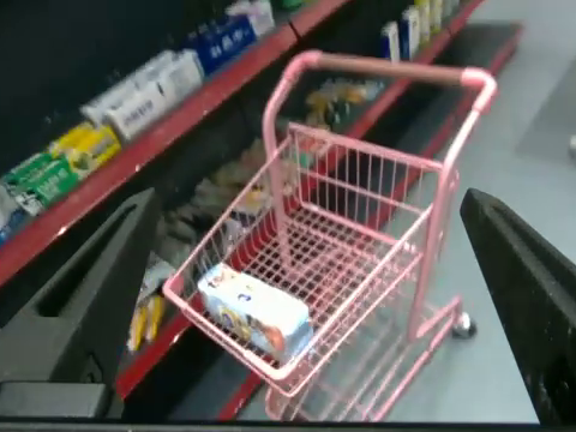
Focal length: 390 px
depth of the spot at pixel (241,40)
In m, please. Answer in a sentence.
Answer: The spot at pixel (241,40) is at a depth of 0.857 meters.
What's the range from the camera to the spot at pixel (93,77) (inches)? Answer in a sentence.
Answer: Relative to the camera, the spot at pixel (93,77) sits at a depth of 36.5 inches.
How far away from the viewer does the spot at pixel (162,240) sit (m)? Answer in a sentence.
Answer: The estimated depth of the spot at pixel (162,240) from the camera is 1.033 meters.
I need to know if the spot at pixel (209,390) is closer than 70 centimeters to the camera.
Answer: No
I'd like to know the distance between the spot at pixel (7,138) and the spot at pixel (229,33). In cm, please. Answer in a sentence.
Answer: The direct distance between the spot at pixel (7,138) and the spot at pixel (229,33) works out to 53.4 centimeters.
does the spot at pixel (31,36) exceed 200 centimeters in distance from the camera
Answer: No
